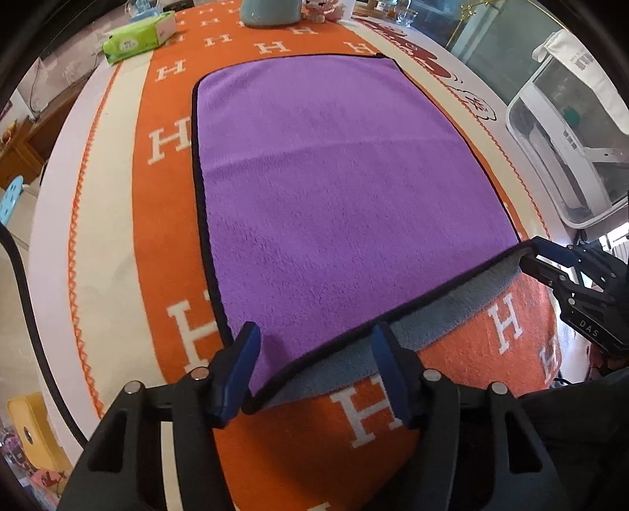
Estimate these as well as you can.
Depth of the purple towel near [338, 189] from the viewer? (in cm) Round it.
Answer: 17
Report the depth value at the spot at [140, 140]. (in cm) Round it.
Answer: 17
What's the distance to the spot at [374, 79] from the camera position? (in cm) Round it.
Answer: 23
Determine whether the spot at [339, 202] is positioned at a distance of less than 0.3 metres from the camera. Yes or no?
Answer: yes
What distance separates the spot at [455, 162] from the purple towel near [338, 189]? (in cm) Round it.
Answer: 14
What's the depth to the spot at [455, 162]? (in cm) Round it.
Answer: 21
